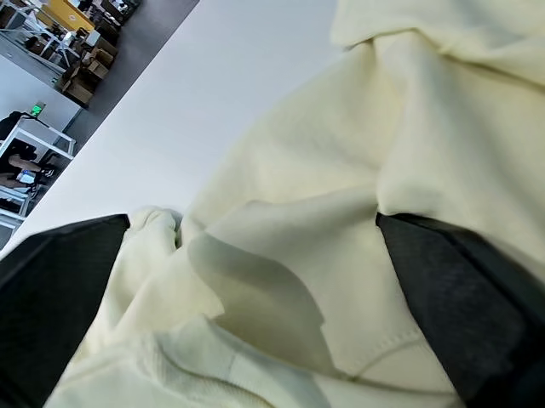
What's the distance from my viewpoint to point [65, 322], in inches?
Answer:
I'd estimate 2.6 inches.
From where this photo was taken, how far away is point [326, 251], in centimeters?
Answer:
Maybe 9.5 centimeters.
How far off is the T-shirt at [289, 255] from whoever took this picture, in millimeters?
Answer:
I'd estimate 96 millimeters.
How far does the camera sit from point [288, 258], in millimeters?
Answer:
96 millimeters.
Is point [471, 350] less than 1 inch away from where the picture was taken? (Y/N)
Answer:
N
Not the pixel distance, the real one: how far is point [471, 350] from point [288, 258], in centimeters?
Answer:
Just about 5.6 centimeters.
